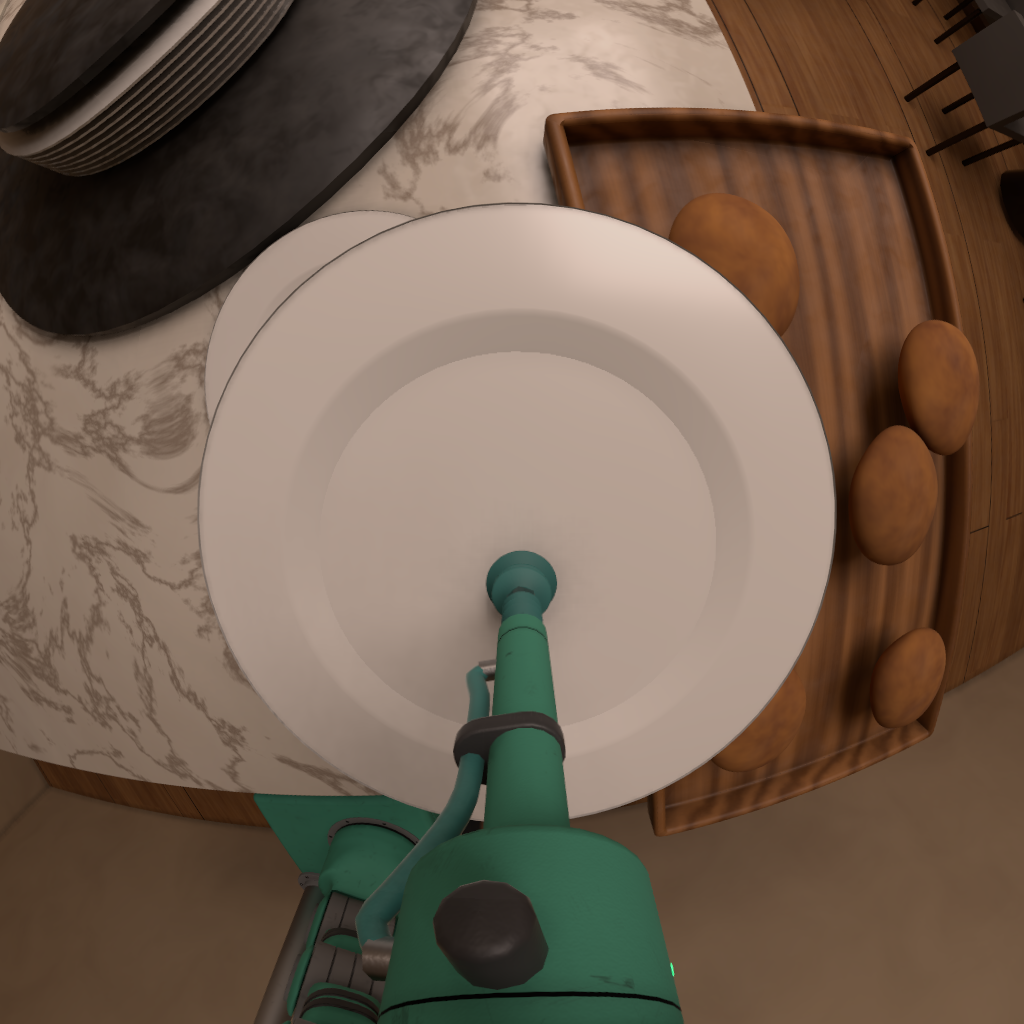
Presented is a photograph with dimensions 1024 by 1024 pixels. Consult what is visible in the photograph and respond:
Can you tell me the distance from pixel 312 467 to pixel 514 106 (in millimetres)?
429

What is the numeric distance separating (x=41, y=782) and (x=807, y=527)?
395.8 cm

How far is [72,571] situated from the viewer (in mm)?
492

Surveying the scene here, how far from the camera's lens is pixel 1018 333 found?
1204 millimetres

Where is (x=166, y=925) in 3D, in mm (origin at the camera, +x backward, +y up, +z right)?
(-1100, -1630, -1362)

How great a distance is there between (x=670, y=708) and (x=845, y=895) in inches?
63.40

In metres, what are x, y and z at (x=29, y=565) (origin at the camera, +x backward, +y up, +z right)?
(-0.493, -0.082, -0.738)

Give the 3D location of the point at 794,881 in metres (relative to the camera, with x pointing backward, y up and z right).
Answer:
(-1.081, -1.185, 0.906)

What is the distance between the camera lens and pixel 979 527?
1.393 metres

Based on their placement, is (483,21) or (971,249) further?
(971,249)

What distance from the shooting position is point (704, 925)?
1.044 m

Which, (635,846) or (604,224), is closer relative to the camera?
(604,224)

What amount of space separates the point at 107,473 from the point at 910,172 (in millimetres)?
1028

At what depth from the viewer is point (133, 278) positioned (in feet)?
1.245

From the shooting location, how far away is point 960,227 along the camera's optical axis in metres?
1.128

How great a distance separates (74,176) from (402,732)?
29.38 inches

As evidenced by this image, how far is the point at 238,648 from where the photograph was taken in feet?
0.742

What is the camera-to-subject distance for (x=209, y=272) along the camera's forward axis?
1.283 ft

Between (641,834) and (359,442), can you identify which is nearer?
(359,442)

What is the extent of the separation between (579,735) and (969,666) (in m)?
2.578

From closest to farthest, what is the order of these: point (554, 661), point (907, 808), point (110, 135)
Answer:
point (554, 661) → point (110, 135) → point (907, 808)

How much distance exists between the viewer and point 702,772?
530mm

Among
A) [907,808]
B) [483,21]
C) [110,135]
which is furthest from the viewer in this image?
[907,808]
